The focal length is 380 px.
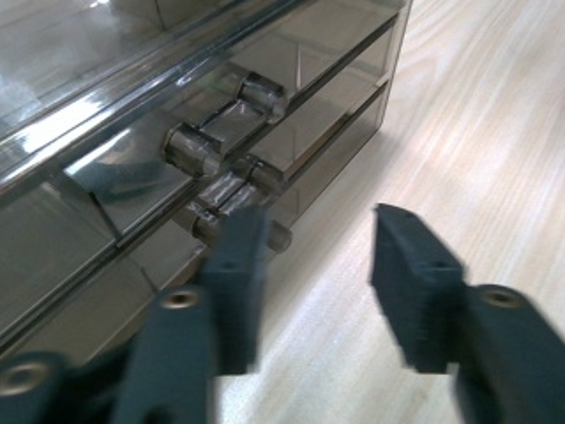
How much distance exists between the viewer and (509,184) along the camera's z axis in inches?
7.86

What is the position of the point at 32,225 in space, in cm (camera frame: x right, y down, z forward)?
(-4.7, 0.2, 7.2)

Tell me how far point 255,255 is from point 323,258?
3.86 inches

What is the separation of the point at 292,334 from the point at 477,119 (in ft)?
0.565

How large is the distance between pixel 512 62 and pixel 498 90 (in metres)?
0.038

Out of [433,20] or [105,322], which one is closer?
[105,322]

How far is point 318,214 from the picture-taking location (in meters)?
0.187

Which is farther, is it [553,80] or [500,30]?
[500,30]

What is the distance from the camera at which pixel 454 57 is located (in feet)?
0.879

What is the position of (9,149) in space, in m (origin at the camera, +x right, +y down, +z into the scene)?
(-0.048, -0.011, 0.067)

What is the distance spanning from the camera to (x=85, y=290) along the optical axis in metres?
0.092

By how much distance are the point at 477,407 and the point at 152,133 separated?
0.270ft

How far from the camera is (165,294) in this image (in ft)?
0.233

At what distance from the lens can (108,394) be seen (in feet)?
0.203

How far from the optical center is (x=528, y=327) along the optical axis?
0.200 feet

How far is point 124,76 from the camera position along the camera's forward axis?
7.8cm

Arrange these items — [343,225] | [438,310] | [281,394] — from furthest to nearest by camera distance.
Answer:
[343,225] > [281,394] > [438,310]

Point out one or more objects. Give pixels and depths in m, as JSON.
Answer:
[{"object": "smoky drawer box", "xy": [83, 133], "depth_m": 0.072}]
